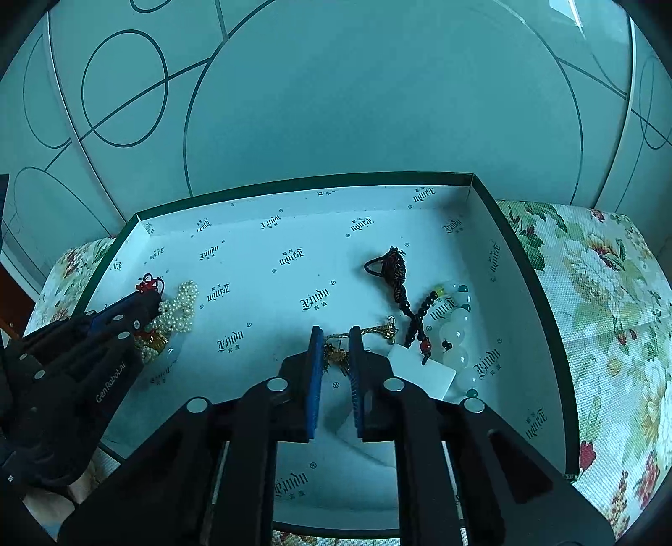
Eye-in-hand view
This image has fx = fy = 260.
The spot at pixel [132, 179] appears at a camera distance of 24.5 cm.
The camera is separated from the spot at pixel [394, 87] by 17.8 cm.
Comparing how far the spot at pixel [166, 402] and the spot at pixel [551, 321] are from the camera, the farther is the spot at pixel [166, 402].
